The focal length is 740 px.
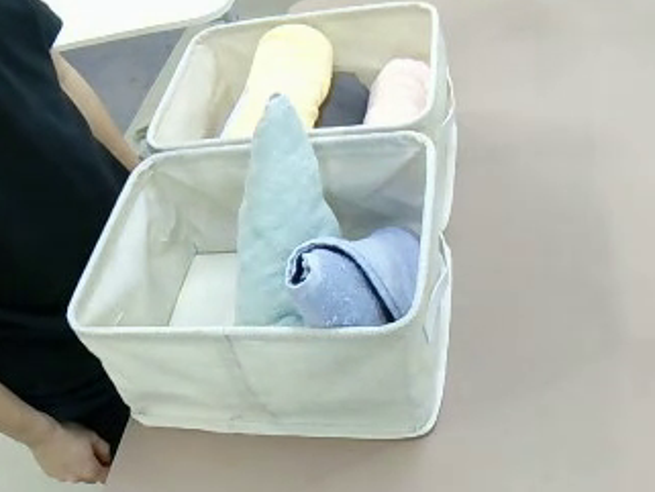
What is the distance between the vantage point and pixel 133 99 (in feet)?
9.29

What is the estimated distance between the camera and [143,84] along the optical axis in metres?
2.89

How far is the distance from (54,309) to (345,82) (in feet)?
1.36

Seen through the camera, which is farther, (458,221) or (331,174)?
(458,221)

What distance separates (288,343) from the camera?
0.51 metres

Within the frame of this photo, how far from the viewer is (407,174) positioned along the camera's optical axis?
662mm

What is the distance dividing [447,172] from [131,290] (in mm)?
337

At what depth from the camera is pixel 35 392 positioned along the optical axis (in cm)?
83.7

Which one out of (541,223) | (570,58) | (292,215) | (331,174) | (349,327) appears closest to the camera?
(349,327)

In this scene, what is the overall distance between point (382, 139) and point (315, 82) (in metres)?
0.16

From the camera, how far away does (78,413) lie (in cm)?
89.7

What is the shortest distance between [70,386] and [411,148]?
1.682 ft

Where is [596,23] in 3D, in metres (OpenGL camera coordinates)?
(0.374, 0.312, -0.954)

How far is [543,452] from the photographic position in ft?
1.82

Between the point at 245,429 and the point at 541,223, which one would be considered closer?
the point at 245,429

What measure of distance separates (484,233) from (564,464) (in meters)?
0.26

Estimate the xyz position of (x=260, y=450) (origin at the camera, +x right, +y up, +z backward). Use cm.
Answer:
(-5.5, -17.1, -60.4)

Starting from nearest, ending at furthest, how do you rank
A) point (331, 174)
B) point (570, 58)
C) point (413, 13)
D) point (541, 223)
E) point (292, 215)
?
point (292, 215)
point (331, 174)
point (541, 223)
point (413, 13)
point (570, 58)

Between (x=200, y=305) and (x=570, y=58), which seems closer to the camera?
(x=200, y=305)

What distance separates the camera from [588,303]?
645 mm

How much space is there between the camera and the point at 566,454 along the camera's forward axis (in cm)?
54.9

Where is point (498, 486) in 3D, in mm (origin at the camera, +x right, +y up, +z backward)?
(136, -181, -542)

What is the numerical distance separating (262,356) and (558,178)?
0.40m
